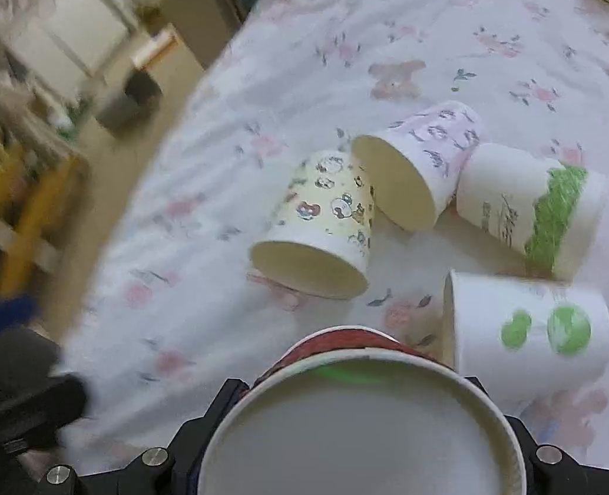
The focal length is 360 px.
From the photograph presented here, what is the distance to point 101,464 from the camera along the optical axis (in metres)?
0.205

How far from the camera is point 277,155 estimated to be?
0.296 m

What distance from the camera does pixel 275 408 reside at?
0.077 meters

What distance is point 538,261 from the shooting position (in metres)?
0.166

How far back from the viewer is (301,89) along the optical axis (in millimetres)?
321

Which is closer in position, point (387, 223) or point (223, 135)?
point (387, 223)

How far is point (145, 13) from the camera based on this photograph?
0.787 metres

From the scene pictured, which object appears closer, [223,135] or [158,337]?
[158,337]

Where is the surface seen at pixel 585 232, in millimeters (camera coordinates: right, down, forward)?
(130, -11, 133)

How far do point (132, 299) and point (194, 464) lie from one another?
8.37 inches

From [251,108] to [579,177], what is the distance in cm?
27.4

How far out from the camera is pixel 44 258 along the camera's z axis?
3.916 feet

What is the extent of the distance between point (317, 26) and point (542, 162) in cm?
31.1

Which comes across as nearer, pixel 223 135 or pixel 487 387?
pixel 487 387

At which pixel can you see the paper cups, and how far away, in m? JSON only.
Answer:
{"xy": [529, 329], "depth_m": 0.127}

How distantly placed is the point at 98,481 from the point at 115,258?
244 millimetres

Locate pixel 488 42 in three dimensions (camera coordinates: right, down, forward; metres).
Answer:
(0.172, -0.212, 0.285)

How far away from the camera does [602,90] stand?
0.737 ft
